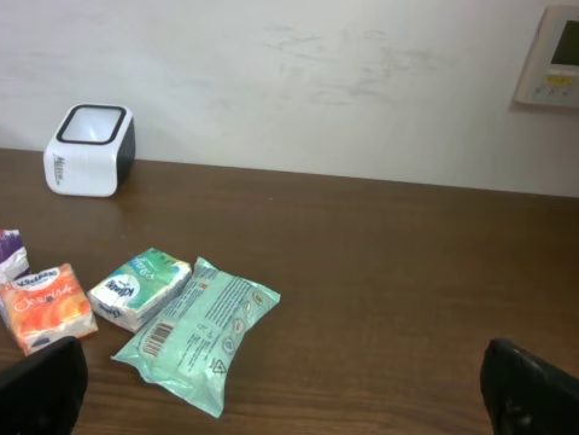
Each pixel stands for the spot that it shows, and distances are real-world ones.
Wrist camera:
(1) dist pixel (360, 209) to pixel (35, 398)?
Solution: 485 mm
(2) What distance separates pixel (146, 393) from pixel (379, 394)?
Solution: 165 mm
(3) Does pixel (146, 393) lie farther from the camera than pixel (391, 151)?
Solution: No
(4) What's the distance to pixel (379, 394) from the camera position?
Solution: 285 mm
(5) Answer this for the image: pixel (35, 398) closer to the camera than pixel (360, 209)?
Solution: Yes
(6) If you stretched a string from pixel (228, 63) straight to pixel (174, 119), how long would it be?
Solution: 119 mm
